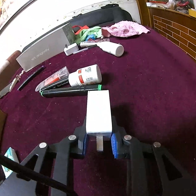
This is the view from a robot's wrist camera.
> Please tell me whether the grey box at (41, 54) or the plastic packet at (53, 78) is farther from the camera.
The grey box sits farther back.
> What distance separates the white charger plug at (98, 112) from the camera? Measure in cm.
About 9.2 cm.
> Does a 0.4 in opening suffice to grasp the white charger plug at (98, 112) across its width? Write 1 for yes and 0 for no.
0
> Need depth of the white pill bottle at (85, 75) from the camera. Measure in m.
0.158 m or so.
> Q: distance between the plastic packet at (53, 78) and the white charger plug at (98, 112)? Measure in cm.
It comes to 17.7 cm.
